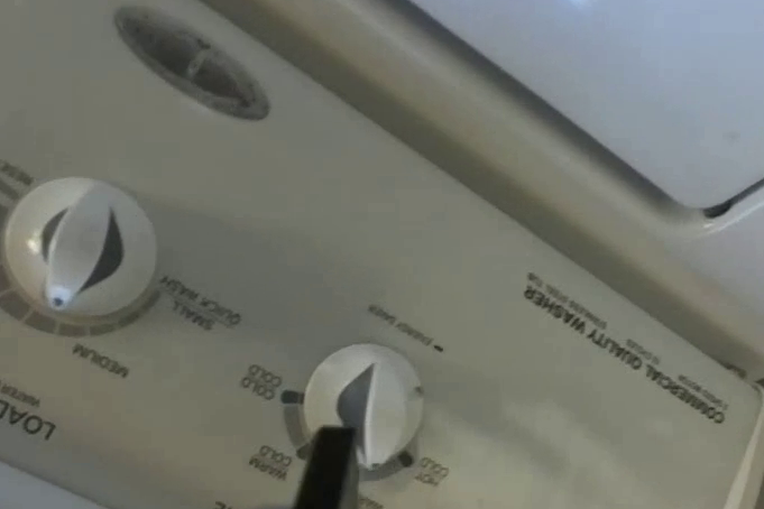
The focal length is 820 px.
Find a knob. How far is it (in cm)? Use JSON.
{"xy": [365, 390], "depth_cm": 25.4}
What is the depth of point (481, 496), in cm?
28.8
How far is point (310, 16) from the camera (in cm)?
27.1
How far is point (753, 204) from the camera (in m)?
0.295
